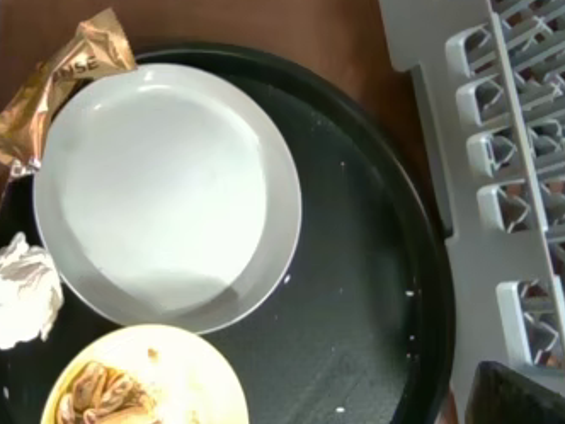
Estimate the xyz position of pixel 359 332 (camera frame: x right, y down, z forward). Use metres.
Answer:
(0.056, 0.091, 0.433)

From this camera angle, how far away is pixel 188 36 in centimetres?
42.5

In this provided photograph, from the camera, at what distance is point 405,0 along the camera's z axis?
489mm

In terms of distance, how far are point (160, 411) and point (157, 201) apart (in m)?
0.14

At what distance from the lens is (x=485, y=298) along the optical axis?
43.5 centimetres

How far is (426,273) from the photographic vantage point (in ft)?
1.52

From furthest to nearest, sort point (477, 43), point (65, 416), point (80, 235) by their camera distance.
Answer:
1. point (477, 43)
2. point (80, 235)
3. point (65, 416)

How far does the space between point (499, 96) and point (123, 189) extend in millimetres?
283

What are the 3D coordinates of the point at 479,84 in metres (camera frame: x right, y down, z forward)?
(0.147, -0.098, 0.444)

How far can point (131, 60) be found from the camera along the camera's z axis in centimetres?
34.7

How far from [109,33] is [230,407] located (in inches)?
9.50

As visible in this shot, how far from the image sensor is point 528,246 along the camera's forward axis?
0.41 meters

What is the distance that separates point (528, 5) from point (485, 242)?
0.24 metres

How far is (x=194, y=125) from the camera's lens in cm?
39.9

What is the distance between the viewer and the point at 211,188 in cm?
40.0

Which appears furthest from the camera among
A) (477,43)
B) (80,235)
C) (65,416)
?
(477,43)

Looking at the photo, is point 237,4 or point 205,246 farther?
point 237,4

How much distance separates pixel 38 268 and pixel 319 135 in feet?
0.80

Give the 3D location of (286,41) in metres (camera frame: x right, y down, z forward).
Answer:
(0.002, -0.143, 0.466)

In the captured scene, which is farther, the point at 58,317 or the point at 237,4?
the point at 237,4

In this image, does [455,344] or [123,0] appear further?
[455,344]

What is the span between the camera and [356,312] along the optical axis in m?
0.43

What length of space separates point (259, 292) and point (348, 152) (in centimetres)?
14.2
